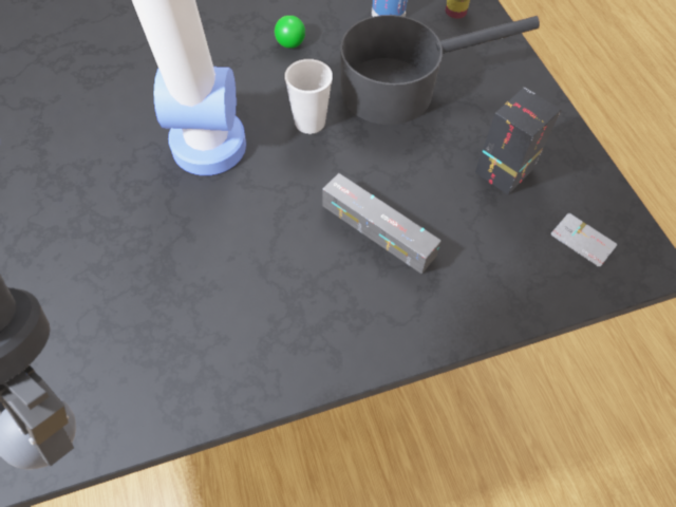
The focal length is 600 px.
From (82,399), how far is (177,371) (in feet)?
0.412

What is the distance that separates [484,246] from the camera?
91.4 cm

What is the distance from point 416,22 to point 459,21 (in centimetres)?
18.7

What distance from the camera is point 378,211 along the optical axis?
0.887 m

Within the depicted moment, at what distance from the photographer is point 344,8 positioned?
3.905 feet

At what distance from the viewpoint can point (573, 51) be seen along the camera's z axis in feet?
8.152

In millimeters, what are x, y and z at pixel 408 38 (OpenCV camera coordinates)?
(125, -384, 1067)

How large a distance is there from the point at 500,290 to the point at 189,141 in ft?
1.746

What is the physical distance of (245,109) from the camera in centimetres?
105.0

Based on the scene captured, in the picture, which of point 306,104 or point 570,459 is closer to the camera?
point 306,104

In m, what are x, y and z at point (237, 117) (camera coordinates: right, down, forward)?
(-0.168, -0.226, 0.997)

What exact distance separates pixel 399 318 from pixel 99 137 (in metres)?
0.592

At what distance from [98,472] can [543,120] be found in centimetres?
76.0

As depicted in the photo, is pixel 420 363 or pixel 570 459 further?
pixel 570 459

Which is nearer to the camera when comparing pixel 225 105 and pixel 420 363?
pixel 420 363

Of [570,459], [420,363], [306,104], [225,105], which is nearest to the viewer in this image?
[420,363]

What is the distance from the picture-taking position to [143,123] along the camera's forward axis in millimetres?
1030

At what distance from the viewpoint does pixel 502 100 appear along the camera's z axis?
3.509 feet

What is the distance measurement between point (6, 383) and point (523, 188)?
2.631ft

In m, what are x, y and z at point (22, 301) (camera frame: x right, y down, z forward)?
(-0.217, 0.033, 0.411)

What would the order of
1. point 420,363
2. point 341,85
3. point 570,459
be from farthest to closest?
point 570,459
point 341,85
point 420,363

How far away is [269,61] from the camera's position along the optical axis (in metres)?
1.111

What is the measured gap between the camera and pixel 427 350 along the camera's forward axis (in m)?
0.827
